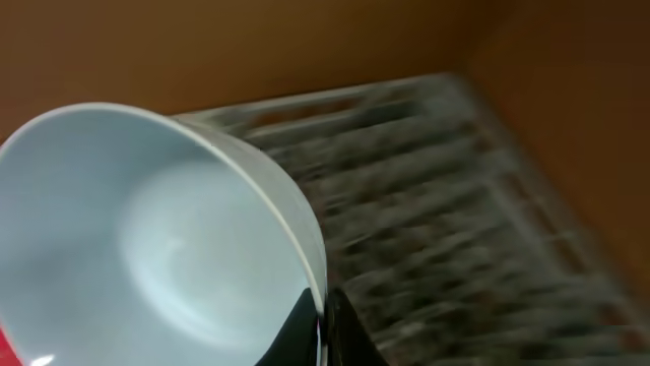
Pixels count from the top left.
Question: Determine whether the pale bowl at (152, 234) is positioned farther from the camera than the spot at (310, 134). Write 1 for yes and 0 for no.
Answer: 0

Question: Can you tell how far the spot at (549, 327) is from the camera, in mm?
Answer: 393 millimetres

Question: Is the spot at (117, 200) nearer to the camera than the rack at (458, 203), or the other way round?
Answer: The spot at (117, 200)

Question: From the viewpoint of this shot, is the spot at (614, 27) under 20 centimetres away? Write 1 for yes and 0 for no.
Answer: 0

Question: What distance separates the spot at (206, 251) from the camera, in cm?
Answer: 14.2 centimetres

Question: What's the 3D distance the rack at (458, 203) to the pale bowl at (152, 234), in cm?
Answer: 41.1 centimetres

